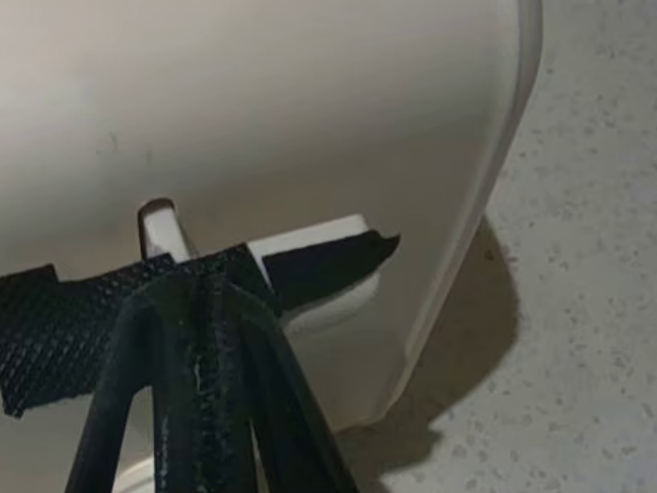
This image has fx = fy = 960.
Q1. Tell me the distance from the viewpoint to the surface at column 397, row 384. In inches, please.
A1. Roughly 8.7 in.

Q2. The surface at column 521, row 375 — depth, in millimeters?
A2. Depth: 299 mm.

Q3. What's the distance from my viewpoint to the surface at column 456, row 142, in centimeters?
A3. Close to 14.9 cm.

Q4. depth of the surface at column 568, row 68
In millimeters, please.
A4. It's roughly 360 mm from the lens.

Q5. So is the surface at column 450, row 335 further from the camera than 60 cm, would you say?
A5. no

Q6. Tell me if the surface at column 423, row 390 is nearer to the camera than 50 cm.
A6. yes

